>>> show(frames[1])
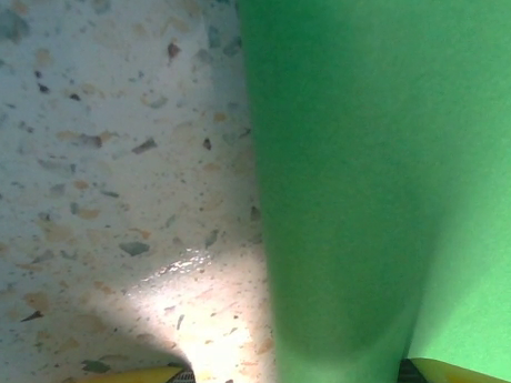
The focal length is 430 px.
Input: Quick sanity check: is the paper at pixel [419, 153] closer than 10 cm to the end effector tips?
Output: yes
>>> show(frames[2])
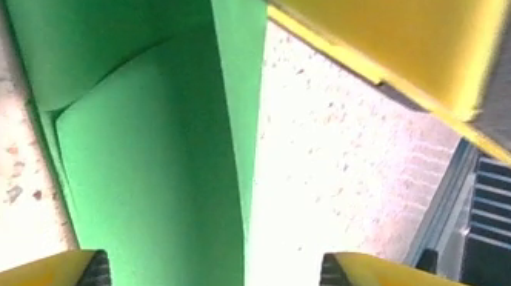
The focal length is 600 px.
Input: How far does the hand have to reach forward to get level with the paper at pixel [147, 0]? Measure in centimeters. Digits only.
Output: 4.2
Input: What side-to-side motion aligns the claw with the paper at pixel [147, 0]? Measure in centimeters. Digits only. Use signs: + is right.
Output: -1.4
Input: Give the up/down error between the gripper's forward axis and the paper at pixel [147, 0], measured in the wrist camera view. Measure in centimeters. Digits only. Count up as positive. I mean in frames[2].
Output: 3.0
